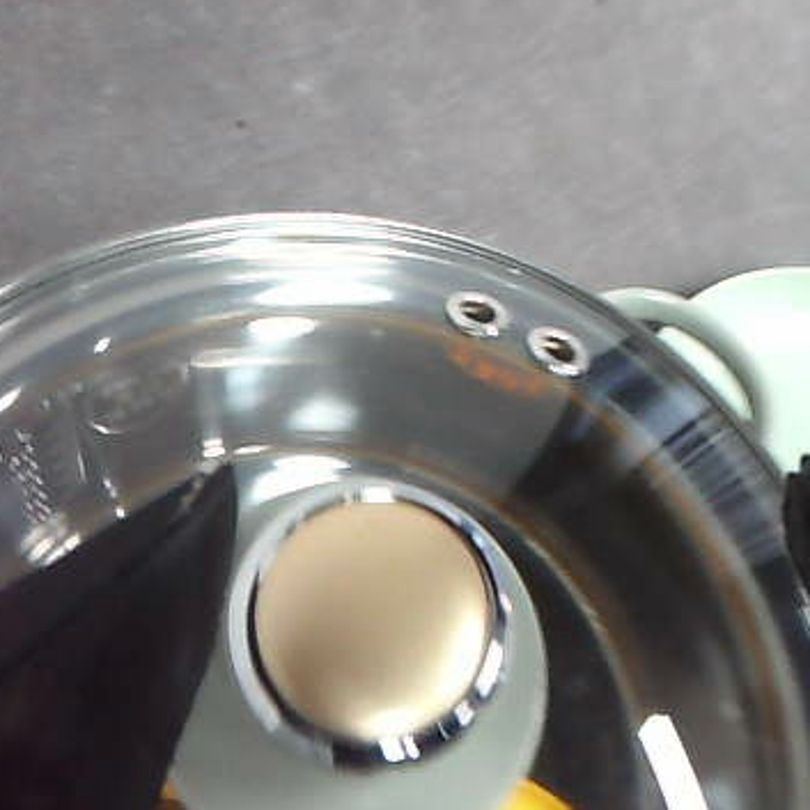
Question: What's the round pale-green knob's width? In cm, please.
Answer: 4.0 cm

Question: What distance separates the round pale-green knob from the camera? In cm, please.
Answer: 17.1 cm

